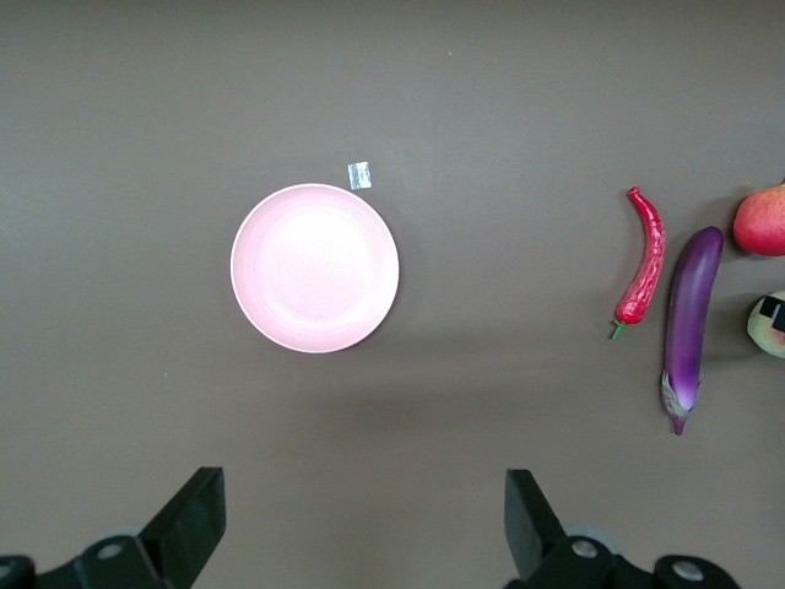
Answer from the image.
1. After a pan to centre the eggplant that goes twice as far as needed, on which side of centre does the eggplant end up, right or left?
left
2. In a left-to-right scan of the image, is the eggplant met before or after the midpoint?
after
